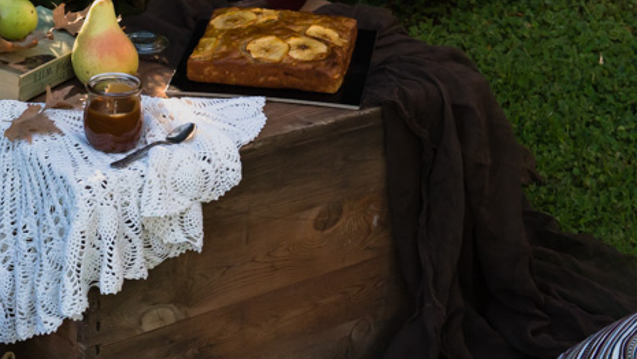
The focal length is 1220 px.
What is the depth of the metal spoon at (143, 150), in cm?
288.7
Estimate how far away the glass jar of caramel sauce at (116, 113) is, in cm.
281.4
